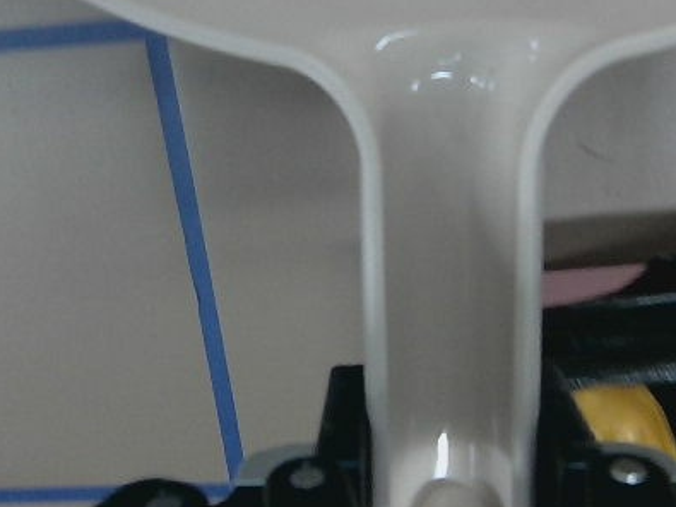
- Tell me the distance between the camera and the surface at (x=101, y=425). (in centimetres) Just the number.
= 43.0
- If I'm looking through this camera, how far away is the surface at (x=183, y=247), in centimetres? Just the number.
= 38.6
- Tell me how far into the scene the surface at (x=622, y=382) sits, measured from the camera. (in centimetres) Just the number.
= 27.8
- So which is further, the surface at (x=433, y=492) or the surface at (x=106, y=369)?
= surface at (x=106, y=369)
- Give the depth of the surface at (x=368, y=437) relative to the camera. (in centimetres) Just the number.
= 14.1
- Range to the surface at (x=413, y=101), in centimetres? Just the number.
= 15.6
